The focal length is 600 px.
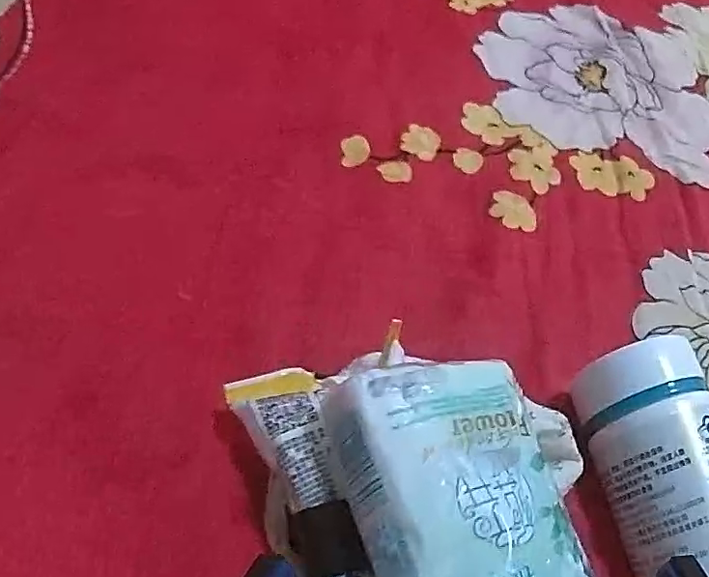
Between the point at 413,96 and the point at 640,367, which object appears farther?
the point at 413,96

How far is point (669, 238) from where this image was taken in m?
0.250

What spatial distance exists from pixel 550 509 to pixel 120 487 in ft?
0.440

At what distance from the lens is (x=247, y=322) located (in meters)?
0.213

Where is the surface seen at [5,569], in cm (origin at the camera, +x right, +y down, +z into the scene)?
(-12.2, 8.3, 15.9)

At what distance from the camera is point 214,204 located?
243 mm

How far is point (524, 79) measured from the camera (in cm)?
31.0

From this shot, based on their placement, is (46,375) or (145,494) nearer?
(145,494)

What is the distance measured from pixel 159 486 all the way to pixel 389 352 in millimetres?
86

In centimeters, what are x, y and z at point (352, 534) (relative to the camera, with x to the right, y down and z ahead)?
(-0.2, 6.2, 14.4)

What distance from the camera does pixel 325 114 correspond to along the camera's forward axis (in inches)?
10.90

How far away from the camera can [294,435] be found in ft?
0.529

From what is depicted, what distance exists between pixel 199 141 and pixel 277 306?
0.099 meters

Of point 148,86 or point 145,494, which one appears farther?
point 148,86

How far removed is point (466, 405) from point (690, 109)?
11.02 inches

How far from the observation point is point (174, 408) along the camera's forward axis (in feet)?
0.634

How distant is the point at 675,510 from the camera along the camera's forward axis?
0.151 metres

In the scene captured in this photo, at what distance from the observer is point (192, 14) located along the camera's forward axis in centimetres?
32.4

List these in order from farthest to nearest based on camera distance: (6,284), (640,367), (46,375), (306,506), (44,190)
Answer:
1. (44,190)
2. (6,284)
3. (46,375)
4. (640,367)
5. (306,506)

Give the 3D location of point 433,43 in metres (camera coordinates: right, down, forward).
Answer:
(0.038, -0.141, 0.319)

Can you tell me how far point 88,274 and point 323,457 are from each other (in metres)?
0.130

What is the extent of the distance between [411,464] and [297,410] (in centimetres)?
4.8

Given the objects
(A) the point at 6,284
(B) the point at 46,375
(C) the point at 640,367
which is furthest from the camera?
(A) the point at 6,284
